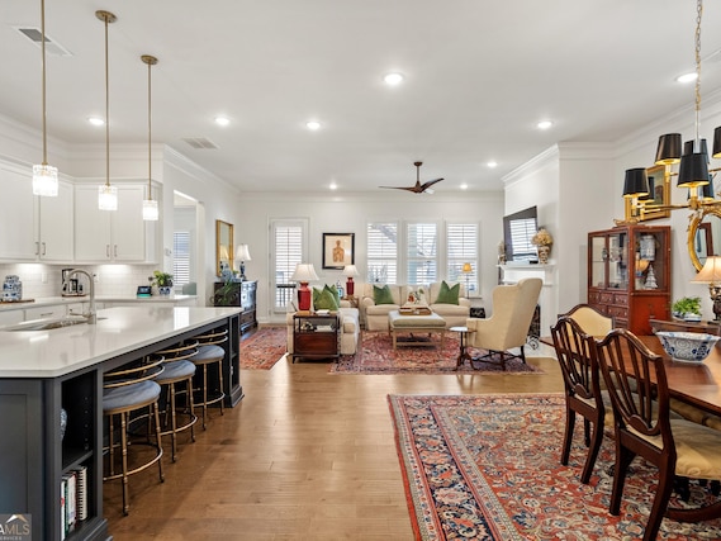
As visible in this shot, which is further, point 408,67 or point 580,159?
point 580,159

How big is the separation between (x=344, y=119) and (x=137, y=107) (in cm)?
220

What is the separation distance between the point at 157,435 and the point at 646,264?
5232 millimetres

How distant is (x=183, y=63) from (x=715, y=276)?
5.03 metres

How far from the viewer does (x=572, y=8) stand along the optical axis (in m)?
2.64

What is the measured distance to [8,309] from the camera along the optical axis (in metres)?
3.99

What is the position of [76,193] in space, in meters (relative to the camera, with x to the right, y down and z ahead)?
(-3.72, -1.01, 5.24)

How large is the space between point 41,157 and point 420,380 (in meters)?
5.51

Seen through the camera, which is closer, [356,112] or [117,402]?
[117,402]

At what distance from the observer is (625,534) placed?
1942mm

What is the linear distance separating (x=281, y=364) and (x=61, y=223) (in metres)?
3.32

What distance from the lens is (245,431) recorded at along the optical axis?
10.4ft

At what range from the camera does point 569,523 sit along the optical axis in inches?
79.7

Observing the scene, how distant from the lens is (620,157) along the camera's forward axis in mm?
5555

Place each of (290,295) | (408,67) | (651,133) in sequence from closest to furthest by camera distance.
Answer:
(408,67)
(651,133)
(290,295)

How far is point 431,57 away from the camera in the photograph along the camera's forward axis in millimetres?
3253

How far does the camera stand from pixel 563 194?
5.71 m

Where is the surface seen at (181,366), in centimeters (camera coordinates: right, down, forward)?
(-126, 68, 283)

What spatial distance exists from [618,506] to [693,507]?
0.47 m

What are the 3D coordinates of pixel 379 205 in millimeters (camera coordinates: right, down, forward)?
(434, -1480, 9240)

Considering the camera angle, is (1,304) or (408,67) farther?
(1,304)

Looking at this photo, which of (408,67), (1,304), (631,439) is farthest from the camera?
(1,304)

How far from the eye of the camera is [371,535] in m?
1.94
